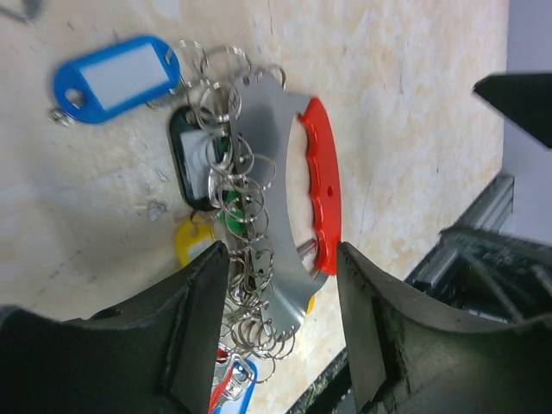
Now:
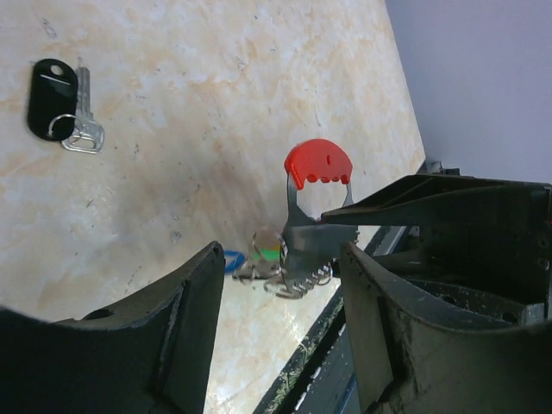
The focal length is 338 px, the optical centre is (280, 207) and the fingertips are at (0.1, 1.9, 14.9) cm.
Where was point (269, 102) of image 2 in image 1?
[347, 36]
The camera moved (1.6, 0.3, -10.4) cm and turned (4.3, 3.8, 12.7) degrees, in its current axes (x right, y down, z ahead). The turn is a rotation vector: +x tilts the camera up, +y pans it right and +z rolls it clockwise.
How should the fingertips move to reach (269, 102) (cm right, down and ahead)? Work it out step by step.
Match in image 1: (347, 36)
Lens distortion: small
Without the rotation = (347, 36) rotated by (-4.3, -3.8, -12.7) degrees = (288, 60)
Shift in y = 60 - 102 = -42 px
Pixels from centre = 60 - 207 = -147 px
Depth = (focal length * move down - pixels from centre * move ahead) / shift = (338 * 0.3 - (-147) * (-10.4)) / (-42) = (101.4 - 1528.8) / (-42) = -1427.4 / (-42) = 34.0 cm
Right of the camera = (x - centre x) * depth / focal length = (269 - 280) * 34.0 / 338 = -1.1 cm
Down from the camera = (y - centre y) * depth / focal length = (102 - 207) * 34.0 / 338 = -10.6 cm
From the fingertips = (right, down, depth) - fingertips = (-1.1, -10.6, 34.0) - (0.1, 1.9, 14.9) = (-1.2, -12.5, 19.1) cm
Between the fingers? no
